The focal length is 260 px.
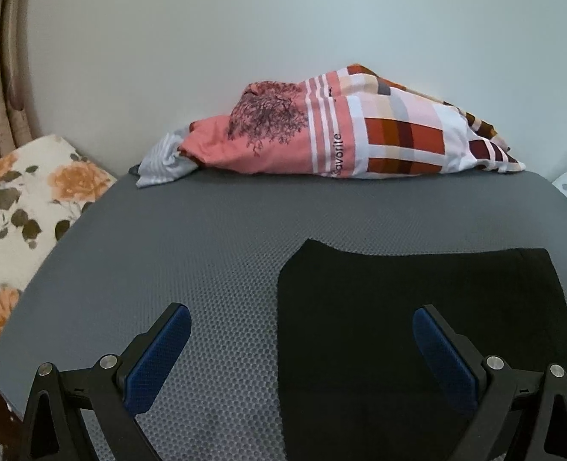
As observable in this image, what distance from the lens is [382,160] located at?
42.3 cm

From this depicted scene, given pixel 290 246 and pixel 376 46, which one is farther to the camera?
pixel 376 46

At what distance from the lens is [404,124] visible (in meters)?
0.412

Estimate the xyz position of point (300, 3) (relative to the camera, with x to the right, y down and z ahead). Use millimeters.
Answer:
(27, -496, 416)

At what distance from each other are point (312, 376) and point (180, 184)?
1.473ft

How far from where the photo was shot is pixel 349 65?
497 millimetres

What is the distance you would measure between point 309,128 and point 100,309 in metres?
0.422

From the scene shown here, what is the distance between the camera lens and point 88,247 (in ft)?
1.173

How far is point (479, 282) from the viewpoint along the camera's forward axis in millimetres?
205

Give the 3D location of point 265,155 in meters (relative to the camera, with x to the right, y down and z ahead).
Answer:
(-0.033, -0.130, 0.447)

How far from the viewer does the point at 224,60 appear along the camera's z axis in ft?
1.644

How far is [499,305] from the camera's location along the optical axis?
182 mm

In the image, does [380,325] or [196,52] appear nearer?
[380,325]

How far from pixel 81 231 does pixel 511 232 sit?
76.6 cm

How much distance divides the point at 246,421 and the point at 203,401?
0.133ft

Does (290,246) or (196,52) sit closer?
(290,246)

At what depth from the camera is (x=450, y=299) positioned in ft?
0.687
